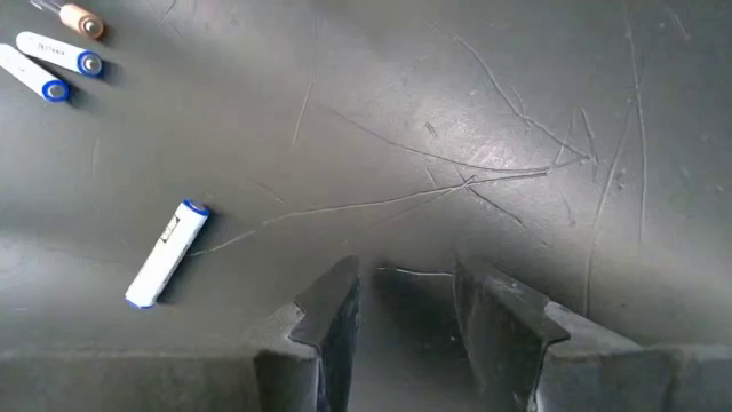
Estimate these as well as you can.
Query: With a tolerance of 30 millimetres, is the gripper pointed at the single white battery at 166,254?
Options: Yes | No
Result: No
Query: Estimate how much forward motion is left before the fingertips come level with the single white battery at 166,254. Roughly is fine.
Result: 23 millimetres
